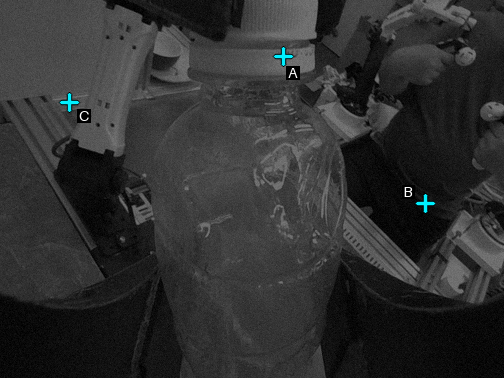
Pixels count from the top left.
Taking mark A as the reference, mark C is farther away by 601 mm.
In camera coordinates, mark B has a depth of 969 mm.
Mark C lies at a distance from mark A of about 752 mm.
